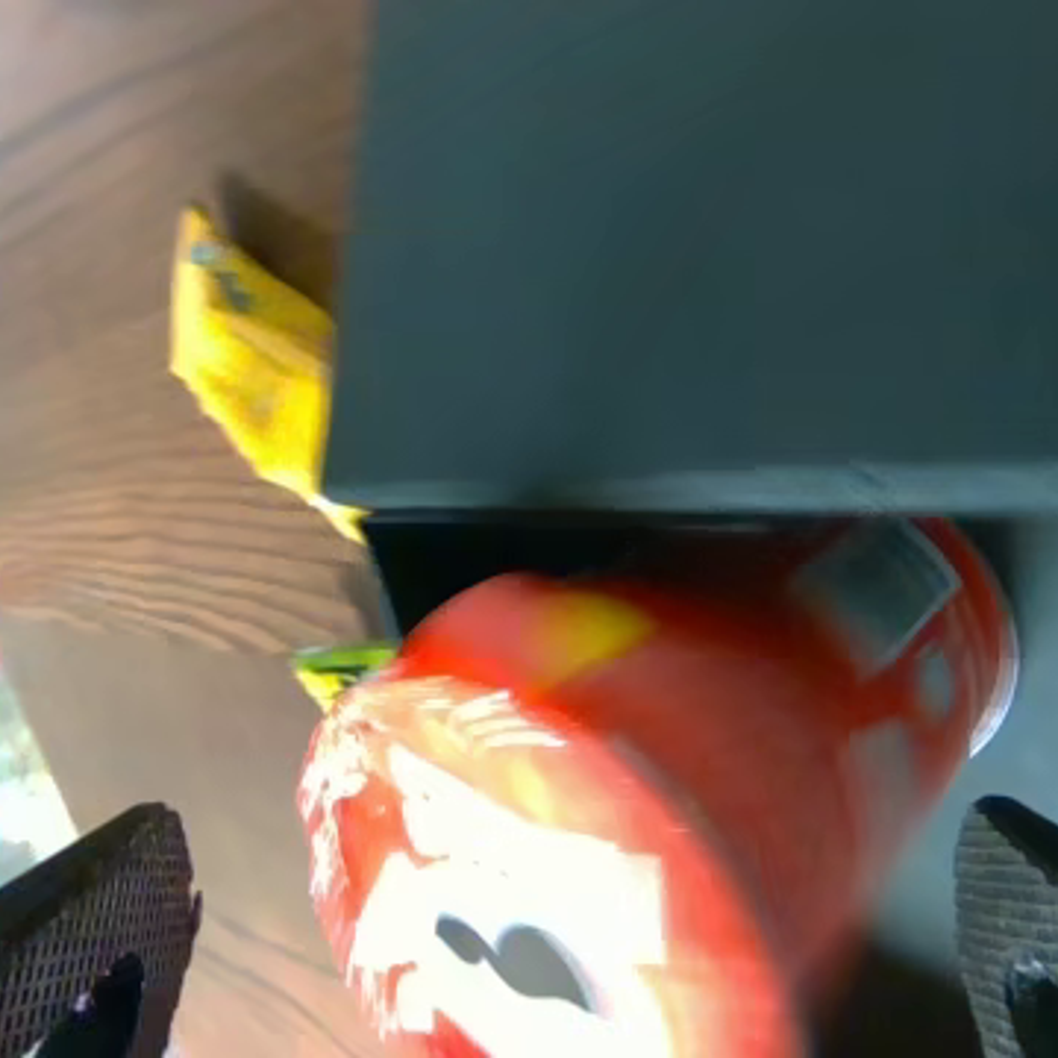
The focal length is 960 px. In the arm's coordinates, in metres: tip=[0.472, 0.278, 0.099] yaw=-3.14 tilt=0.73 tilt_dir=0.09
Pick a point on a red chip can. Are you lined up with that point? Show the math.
Red chip can: pixel (621, 783)
Spot straight below the gripper: (613, 824)
Gap right in the image ≈ 0.000 m
Gap up in the image ≈ 0.005 m
Image right, in the arm's axes = (cos(yaw), sin(yaw)) = (cos(-3.14), sin(-3.14)) = (-1.000, -0.002)
Image up, in the arm's axes = (-sin(yaw), cos(yaw)) = (0.002, -1.000)
Move = gap right × image right + gap up × image up = 0.000 × (-1.000, -0.002) + 0.005 × (0.002, -1.000) = (0.000, -0.005) m
Goal = tip + move = (0.472, 0.278) + (0.000, -0.005) = (0.472, 0.273) m
Length of the move = √(0.000² + (-0.005)²) = 0.005 m
Lined up (within 0.02 m)? 0.005 < 0.02, so yes
